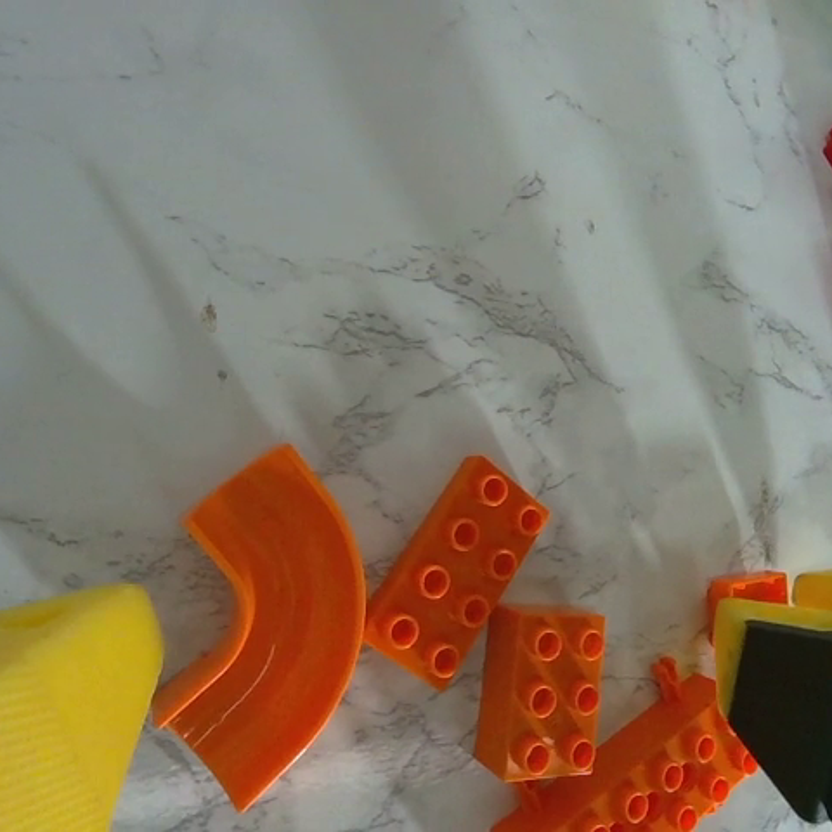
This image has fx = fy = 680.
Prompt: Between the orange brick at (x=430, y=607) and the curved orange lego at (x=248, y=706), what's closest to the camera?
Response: the curved orange lego

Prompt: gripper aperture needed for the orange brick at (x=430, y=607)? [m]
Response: approximately 0.033 metres

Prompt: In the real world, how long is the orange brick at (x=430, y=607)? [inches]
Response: approximately 2.4 inches

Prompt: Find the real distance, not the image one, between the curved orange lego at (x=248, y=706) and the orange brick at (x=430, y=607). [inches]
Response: approximately 2.1 inches

